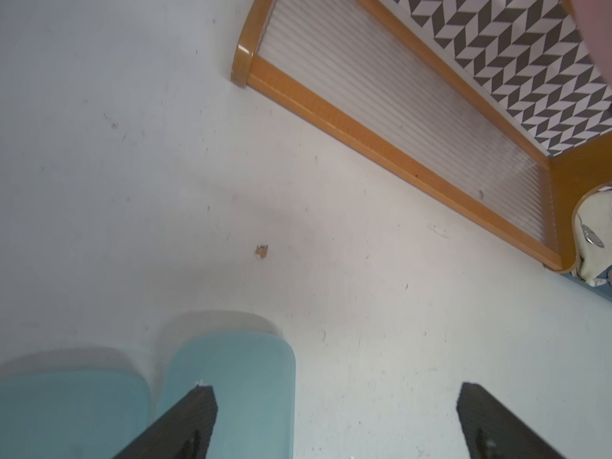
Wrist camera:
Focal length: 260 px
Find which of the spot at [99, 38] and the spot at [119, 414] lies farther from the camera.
the spot at [99, 38]
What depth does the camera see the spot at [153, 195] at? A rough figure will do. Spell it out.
eighteen centimetres
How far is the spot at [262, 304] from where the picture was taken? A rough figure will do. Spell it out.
nineteen centimetres
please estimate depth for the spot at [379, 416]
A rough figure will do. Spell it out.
twenty centimetres
